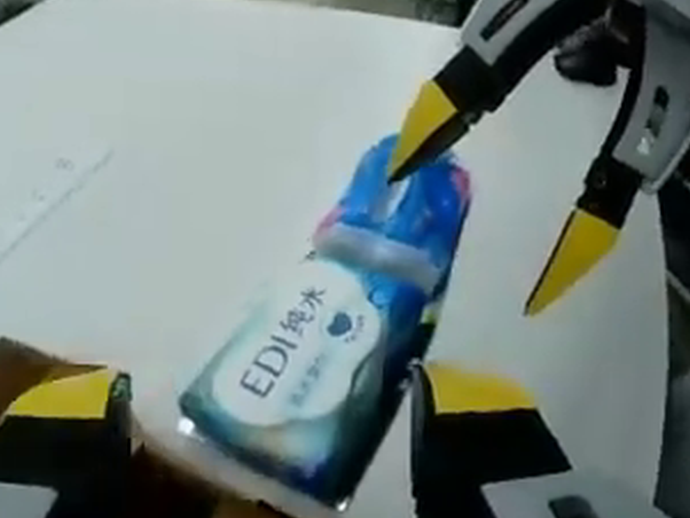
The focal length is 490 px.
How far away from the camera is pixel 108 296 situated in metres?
0.36

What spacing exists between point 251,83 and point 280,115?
0.273 feet

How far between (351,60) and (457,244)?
0.33 meters

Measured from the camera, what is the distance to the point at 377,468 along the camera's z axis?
0.29 metres

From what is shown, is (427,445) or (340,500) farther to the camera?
(340,500)

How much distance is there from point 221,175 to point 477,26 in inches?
12.71

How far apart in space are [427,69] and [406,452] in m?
0.47

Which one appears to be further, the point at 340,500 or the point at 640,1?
the point at 340,500

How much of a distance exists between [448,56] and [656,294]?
1.381ft

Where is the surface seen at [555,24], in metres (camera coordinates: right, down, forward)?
(0.093, -0.092, 0.175)

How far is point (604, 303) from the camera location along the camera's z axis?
0.36 m

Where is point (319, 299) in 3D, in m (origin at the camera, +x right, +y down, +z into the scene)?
(-0.014, 0.023, 0.284)

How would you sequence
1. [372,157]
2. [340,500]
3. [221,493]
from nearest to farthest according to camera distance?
[221,493] → [340,500] → [372,157]

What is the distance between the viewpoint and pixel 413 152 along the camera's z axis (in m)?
0.21

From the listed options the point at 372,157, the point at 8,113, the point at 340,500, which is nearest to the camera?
the point at 340,500

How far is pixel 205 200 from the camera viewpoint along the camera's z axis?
433mm

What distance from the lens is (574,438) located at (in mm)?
295

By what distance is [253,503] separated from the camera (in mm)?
193

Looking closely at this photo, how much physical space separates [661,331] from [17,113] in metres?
0.77

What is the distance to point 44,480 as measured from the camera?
0.07 metres

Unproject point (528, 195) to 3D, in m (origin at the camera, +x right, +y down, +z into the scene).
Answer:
(0.178, -0.053, 0.444)

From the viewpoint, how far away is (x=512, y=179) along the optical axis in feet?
1.50

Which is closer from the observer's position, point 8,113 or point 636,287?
point 636,287
